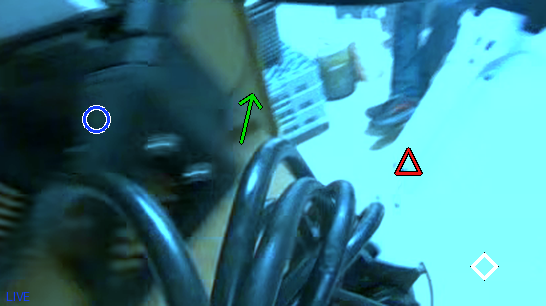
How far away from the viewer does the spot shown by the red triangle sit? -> 0.344 metres
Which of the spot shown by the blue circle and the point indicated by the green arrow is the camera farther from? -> the point indicated by the green arrow
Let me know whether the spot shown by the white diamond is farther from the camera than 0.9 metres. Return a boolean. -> true
